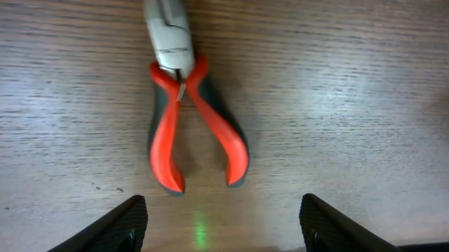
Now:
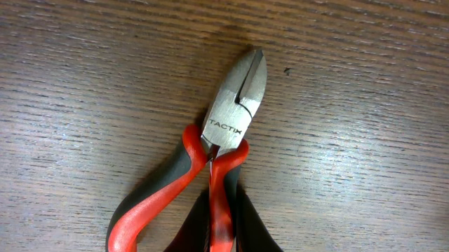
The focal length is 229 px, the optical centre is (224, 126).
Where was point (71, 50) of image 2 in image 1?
out of view
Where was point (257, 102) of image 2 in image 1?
moved
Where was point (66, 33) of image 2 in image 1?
out of view
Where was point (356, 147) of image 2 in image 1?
[373, 38]
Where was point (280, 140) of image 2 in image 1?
[307, 35]
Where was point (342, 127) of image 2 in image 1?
[363, 17]
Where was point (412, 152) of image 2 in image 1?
[421, 39]
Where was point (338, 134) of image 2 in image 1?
[359, 25]
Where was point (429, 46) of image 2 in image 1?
out of view
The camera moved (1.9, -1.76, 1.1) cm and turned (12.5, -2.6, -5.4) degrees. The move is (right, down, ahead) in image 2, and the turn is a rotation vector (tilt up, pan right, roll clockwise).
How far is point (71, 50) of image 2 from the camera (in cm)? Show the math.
In image 1: out of view, so can't triangulate
Depth: about 6.6 cm
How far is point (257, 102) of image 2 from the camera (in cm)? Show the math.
In image 1: it moved, so can't triangulate
Depth: about 7.0 cm
